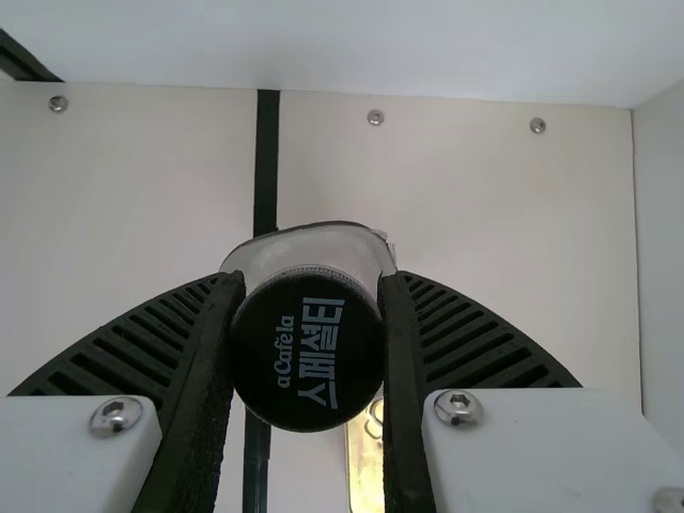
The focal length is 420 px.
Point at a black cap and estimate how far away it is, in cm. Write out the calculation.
Position in the image: (305, 360)
Opposite edges: (306, 267), (306, 431)
Span in the image = 431 − 267 = 164 px
Actual span ≈ 3.8 cm
Depth = focal length × actual span / span in the image = 420 × 3.8 / 164 = 9.7 cm
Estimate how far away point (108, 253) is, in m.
0.325
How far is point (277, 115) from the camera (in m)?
0.342
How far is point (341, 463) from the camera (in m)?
0.320
